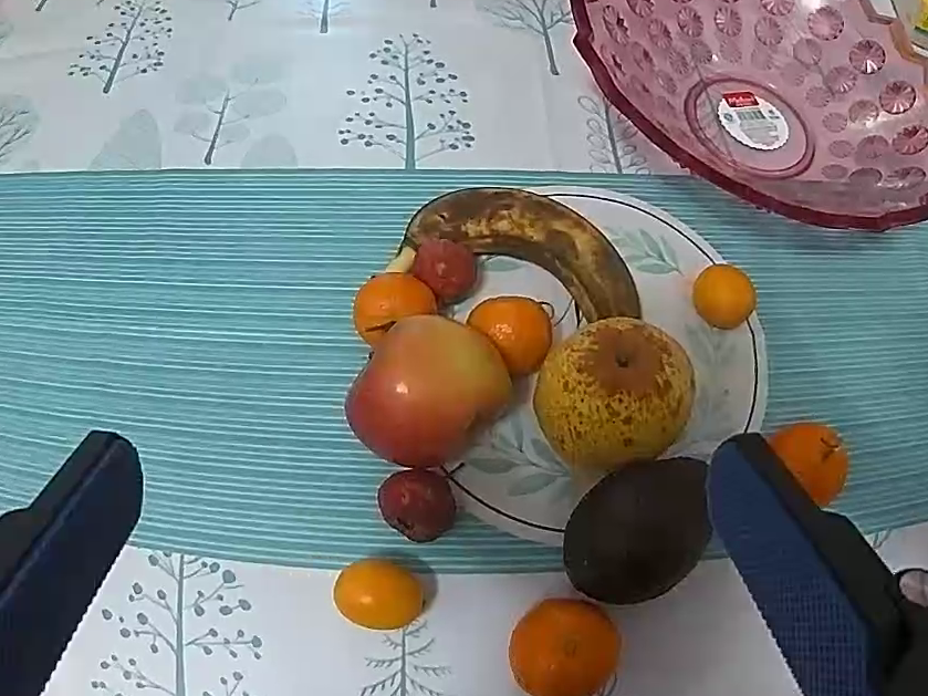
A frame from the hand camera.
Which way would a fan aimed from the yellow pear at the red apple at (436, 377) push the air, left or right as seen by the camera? Left
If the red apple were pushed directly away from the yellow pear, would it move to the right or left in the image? Left
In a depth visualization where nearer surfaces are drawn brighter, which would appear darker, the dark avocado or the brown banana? The brown banana
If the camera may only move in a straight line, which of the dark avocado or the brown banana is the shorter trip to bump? The dark avocado
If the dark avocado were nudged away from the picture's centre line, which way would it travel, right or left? Right
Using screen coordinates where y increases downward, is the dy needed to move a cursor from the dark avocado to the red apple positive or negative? Negative
